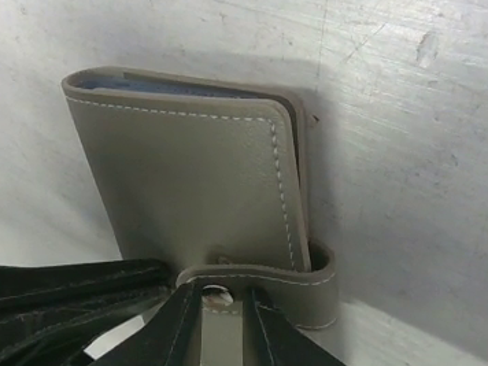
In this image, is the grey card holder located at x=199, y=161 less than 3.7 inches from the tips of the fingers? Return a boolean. true
